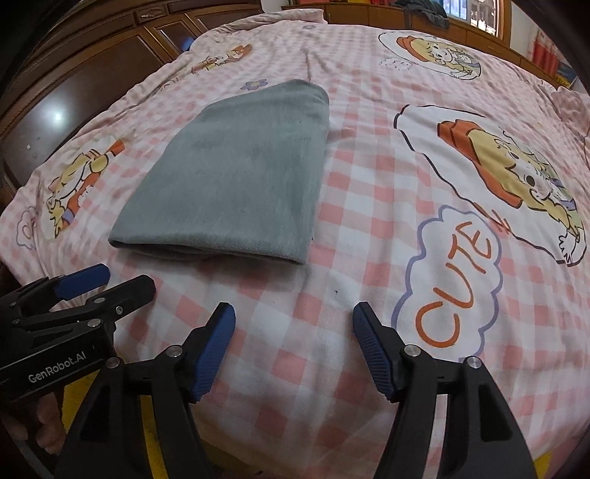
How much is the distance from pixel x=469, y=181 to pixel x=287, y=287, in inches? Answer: They're about 7.8 in apart.
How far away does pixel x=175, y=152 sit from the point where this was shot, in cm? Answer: About 17.2 cm.
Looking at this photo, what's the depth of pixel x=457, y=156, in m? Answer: Estimated at 0.184 m.
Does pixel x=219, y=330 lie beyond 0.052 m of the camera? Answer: Yes
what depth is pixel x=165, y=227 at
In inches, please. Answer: Pixel x=165, y=227 sits about 5.1 in away.
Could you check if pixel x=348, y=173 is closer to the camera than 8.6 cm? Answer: No
